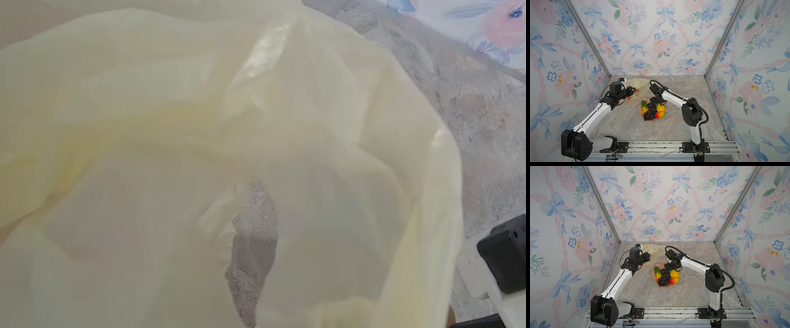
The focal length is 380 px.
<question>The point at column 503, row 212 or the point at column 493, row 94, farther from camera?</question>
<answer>point at column 493, row 94</answer>
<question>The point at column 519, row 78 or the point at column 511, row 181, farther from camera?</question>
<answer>point at column 519, row 78</answer>
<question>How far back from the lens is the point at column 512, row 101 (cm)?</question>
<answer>61.5</answer>
